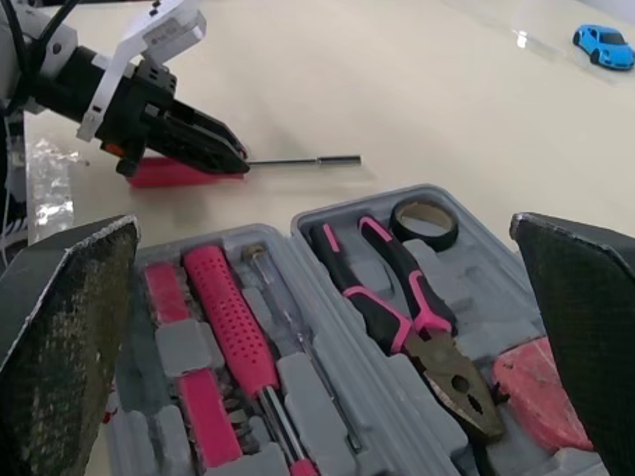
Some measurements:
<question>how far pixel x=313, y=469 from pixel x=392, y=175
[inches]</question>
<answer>9.7 in.</answer>
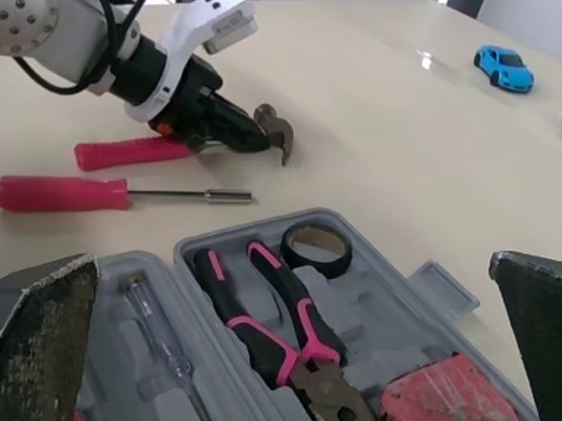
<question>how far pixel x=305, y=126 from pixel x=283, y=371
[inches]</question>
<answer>11.6 in.</answer>
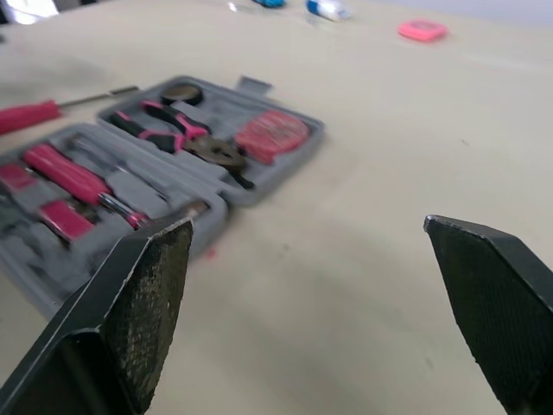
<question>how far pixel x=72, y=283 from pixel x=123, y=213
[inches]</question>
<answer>2.2 in.</answer>
